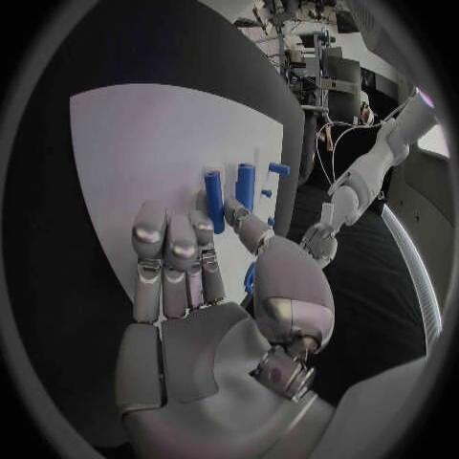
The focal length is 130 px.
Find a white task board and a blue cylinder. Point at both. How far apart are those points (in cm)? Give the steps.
White task board: at (134, 143), depth ≈ 7.5 cm
Blue cylinder: at (246, 172), depth ≈ 15.1 cm
Offset in the image plane ≈ 9.5 cm
Depth offset = 15.1 - 7.5 = 7.6 cm
Total distance = √(offset in the image plane² + depth offset²) = √(9.5² + 7.6²) = 12.2 cm
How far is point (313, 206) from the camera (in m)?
1.864
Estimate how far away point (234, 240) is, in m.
0.230
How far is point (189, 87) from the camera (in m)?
0.094
